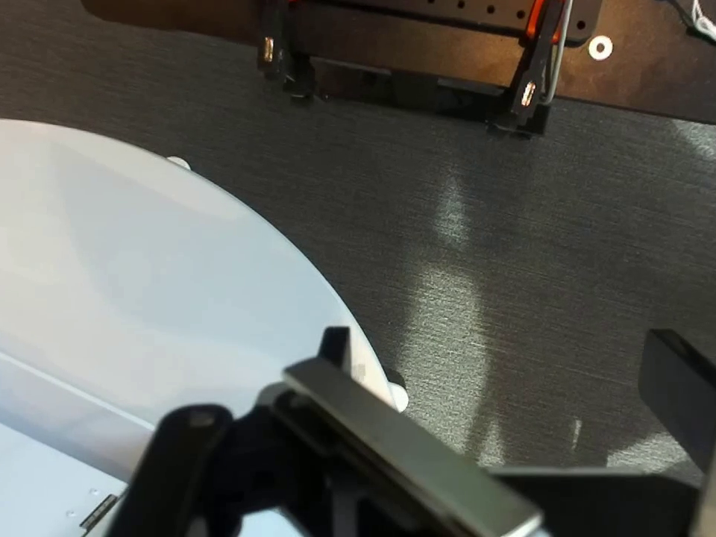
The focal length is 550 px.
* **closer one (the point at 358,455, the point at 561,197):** The point at 358,455.
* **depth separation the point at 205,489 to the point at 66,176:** 0.58 metres.
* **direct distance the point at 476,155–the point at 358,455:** 1.30 metres.
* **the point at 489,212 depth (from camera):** 1.33 metres.
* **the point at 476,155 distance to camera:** 1.32 metres.
